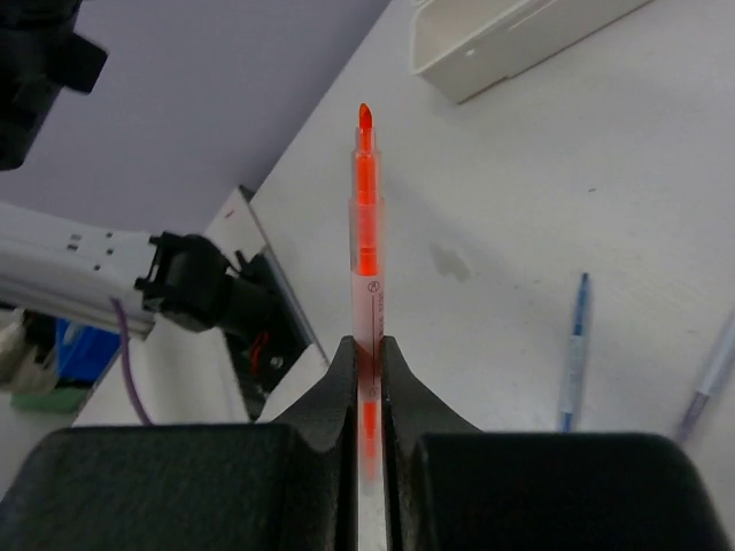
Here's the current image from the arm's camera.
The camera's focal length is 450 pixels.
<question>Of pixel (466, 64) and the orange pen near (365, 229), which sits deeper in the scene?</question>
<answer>Pixel (466, 64) is further away.</answer>
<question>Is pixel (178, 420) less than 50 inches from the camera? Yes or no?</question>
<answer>yes</answer>
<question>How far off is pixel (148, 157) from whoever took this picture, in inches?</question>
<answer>Somewhere near 25.9 inches.</answer>
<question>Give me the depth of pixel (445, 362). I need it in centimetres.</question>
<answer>It's roughly 35.2 centimetres from the lens.</answer>
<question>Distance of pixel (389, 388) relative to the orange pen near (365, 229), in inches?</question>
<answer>1.8 inches</answer>
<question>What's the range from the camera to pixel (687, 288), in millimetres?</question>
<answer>Looks like 257 millimetres.</answer>
